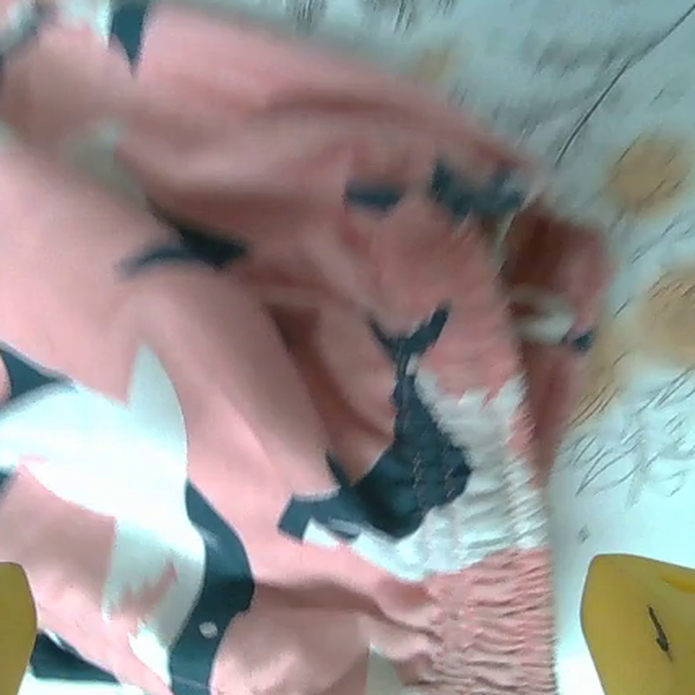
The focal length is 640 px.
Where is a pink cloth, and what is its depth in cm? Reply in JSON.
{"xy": [221, 384], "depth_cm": 15.1}
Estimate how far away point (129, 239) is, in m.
0.161
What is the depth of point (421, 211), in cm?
14.9
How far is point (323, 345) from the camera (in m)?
0.162
